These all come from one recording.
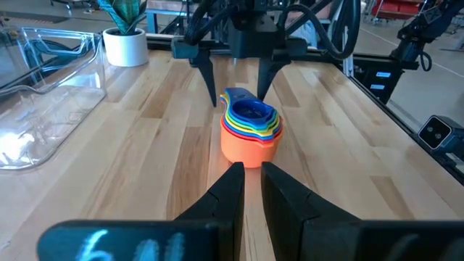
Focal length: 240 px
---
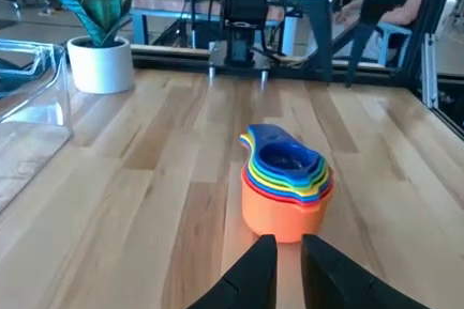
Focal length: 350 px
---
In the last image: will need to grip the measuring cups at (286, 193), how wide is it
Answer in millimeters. ~79 mm
